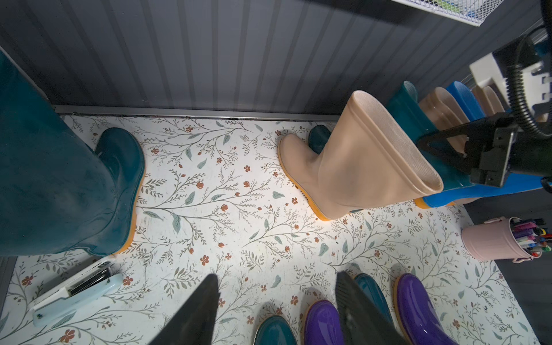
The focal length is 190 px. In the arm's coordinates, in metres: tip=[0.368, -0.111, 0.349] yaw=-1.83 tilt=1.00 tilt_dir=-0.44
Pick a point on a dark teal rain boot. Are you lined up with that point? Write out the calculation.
Dark teal rain boot: pixel (70, 188)
Where the gripper would land if it went straight down: (231, 285)
Gap right in the picture ≈ -0.198 m
Gap up in the picture ≈ 0.088 m
Picture right, in the arm's axes = (cos(yaw), sin(yaw)) = (cos(-1.83), sin(-1.83)) = (-0.256, -0.967)
Picture up, in the arm's axes = (-sin(yaw), cos(yaw)) = (0.967, -0.256)
Move = gap right * picture right + gap up * picture up = -0.198 * (-0.256, -0.967) + 0.088 * (0.967, -0.256) = (0.136, 0.169) m
New position = tip + move = (0.368, -0.111) + (0.136, 0.169) = (0.504, 0.058) m
Distance to move = sqrt(0.136^2 + 0.169^2) = 0.217 m
Lined up (within 0.02 m)? 0.217 >= 0.02, so no
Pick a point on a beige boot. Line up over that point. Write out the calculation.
Beige boot: pixel (371, 170)
Where the gripper would land if it went straight down: (231, 285)
Gap right in the picture ≈ 0.189 m
Gap up in the picture ≈ 0.146 m
Picture right, in the arm's axes = (cos(yaw), sin(yaw)) = (cos(-1.83), sin(-1.83)) = (-0.256, -0.967)
Picture up, in the arm's axes = (-sin(yaw), cos(yaw)) = (0.967, -0.256)
Move = gap right * picture right + gap up * picture up = 0.189 * (-0.256, -0.967) + 0.146 * (0.967, -0.256) = (0.093, -0.220) m
New position = tip + move = (0.368, -0.111) + (0.093, -0.220) = (0.461, -0.331) m
Distance to move = sqrt(0.093^2 + (-0.220)^2) = 0.239 m
Already lined up (within 0.02 m)? 0.239 >= 0.02, so no
